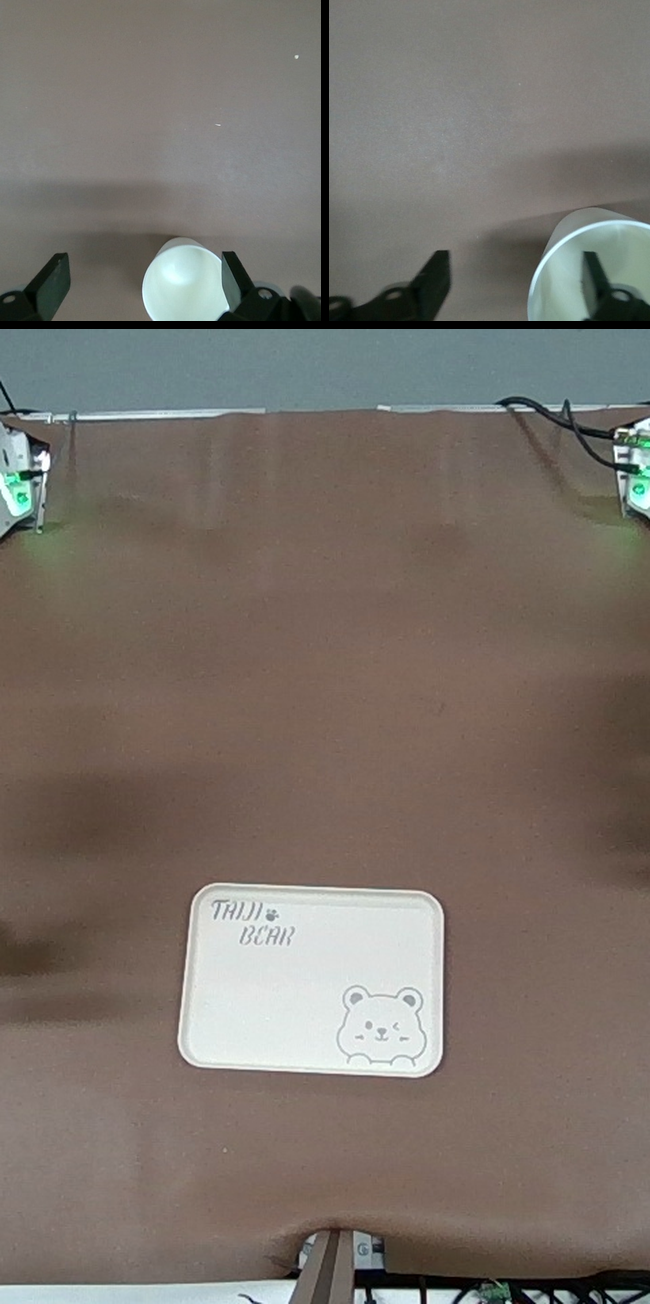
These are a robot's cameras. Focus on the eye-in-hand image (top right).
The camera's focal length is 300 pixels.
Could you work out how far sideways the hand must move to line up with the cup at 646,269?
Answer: Right: 8.2cm.
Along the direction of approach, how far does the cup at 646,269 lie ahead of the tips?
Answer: 2.4cm.
